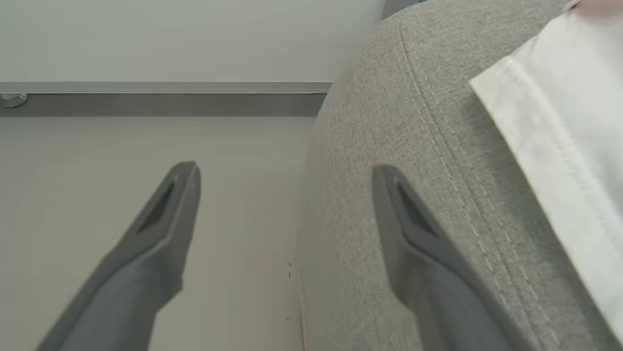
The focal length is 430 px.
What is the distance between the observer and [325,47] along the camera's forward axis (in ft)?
1.91

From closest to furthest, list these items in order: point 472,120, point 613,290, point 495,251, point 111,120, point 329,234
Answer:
point 613,290, point 495,251, point 472,120, point 329,234, point 111,120

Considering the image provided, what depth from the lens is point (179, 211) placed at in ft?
0.30

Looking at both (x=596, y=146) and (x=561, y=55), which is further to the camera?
(x=561, y=55)

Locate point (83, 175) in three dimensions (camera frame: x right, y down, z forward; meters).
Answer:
(-0.326, 0.000, 0.584)

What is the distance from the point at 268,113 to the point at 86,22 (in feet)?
0.98

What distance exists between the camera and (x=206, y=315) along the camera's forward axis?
46.9 cm

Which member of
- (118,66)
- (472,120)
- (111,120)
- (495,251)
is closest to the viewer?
(495,251)

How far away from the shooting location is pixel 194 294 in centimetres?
48.3

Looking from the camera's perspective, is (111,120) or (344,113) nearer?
(344,113)

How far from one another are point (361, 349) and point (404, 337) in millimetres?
30

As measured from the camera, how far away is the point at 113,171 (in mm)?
596

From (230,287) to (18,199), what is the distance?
323 mm

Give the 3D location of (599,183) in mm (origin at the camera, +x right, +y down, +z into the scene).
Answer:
(84, 2, 132)

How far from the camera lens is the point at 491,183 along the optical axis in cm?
16.3

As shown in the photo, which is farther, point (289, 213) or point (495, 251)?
point (289, 213)

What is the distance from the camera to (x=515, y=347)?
2.58 inches

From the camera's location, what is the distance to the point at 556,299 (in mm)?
130

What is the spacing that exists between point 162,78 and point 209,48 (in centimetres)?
8.5

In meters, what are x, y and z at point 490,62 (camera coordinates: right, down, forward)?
(0.082, -0.052, 0.204)

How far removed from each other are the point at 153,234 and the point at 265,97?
2.185 ft

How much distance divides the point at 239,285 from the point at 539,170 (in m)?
0.41

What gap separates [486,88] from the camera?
171 mm
